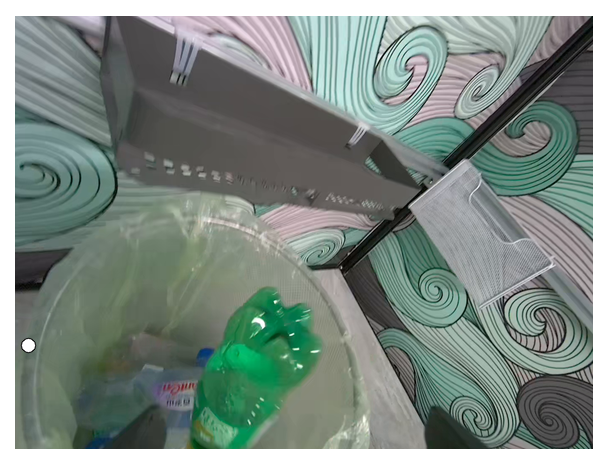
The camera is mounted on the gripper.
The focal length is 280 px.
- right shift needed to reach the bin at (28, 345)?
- No.
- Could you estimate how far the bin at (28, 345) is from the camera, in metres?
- Approximately 0.159 meters.
